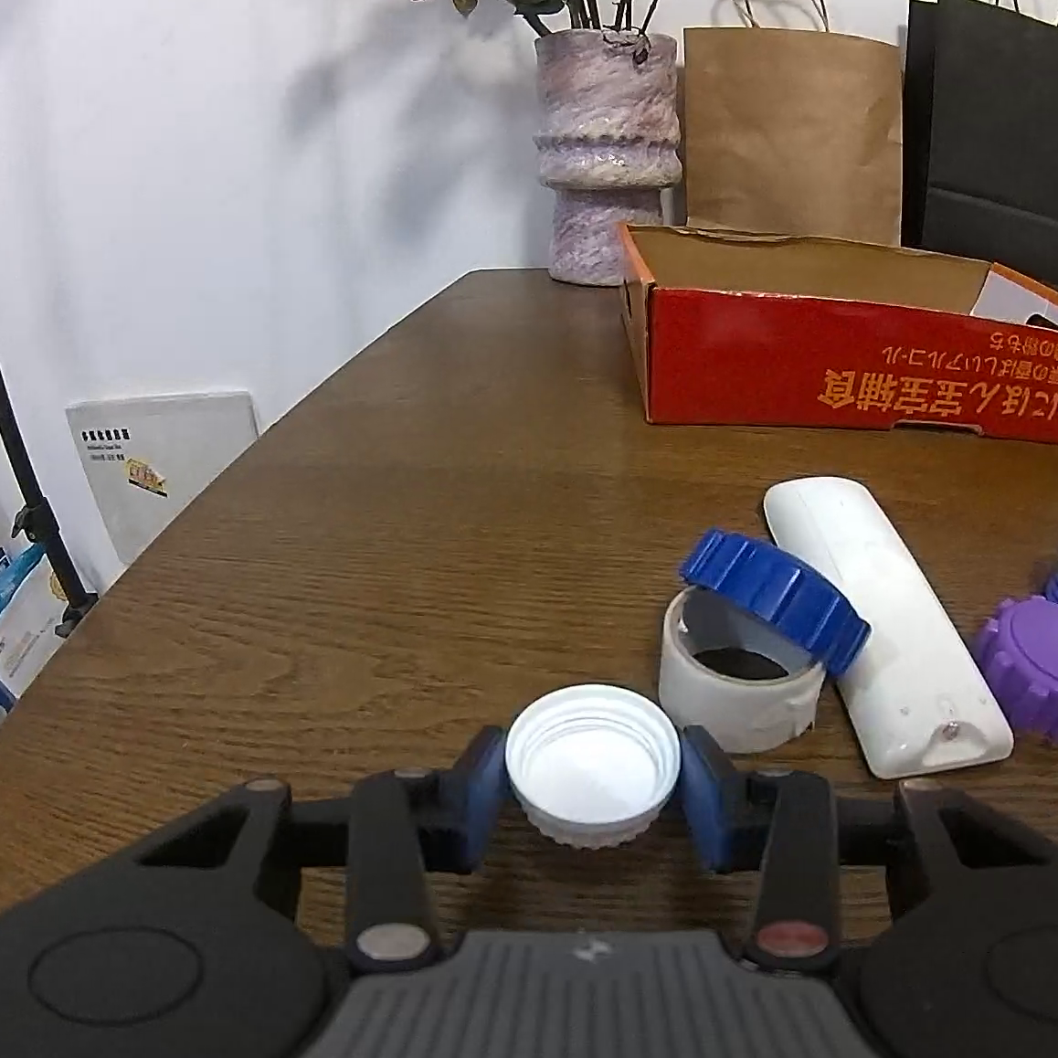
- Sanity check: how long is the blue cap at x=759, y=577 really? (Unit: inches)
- I make the blue cap at x=759, y=577 about 2.0in.
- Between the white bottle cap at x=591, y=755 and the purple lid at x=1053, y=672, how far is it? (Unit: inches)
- ~5.5in
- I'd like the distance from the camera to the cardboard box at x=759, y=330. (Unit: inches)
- It's roughly 11.7in from the lens.
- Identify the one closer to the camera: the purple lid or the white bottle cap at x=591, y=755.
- The white bottle cap, it seems.
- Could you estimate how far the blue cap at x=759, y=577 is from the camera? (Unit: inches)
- 6.4in from the camera.
